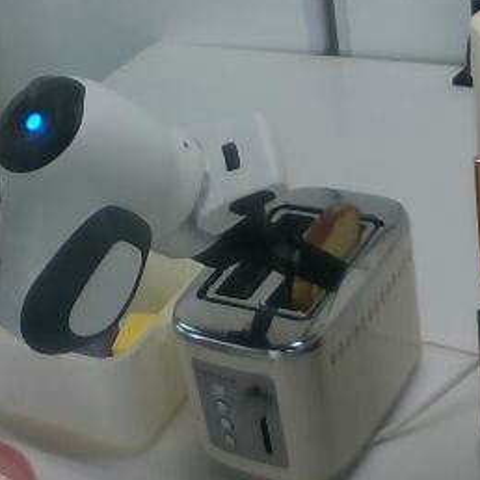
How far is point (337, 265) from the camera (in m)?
0.886
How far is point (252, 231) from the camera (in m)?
0.853
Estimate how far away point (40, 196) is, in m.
0.707
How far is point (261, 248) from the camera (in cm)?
87.0
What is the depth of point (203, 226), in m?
0.795
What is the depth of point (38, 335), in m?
0.739
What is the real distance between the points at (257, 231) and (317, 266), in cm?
5.6
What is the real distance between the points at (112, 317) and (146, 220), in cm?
6.9
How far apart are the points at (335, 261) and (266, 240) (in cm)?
5.9
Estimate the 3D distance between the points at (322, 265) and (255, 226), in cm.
6.5
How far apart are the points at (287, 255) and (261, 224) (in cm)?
3.2
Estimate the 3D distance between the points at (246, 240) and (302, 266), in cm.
4.8
